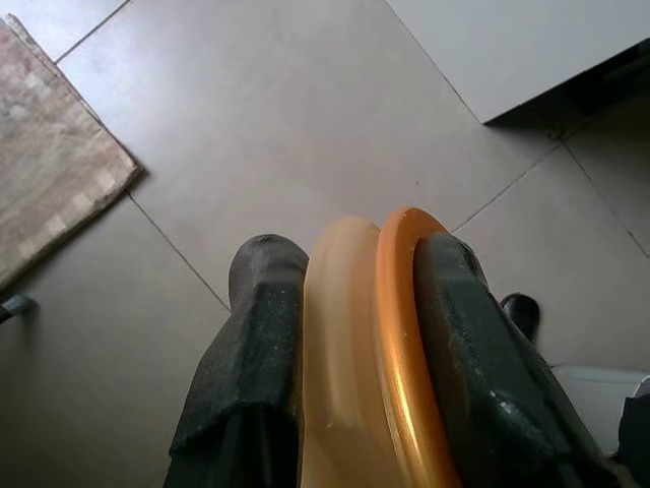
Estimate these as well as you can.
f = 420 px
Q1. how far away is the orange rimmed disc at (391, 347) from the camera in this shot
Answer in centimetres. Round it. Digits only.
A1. 7

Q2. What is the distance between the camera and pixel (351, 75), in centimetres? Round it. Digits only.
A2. 63

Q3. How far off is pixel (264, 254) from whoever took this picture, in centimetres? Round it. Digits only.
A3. 9

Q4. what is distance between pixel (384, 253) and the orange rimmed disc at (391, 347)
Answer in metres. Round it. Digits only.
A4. 0.02

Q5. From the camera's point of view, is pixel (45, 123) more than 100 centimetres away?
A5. No.

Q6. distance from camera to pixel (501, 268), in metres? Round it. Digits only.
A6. 0.67

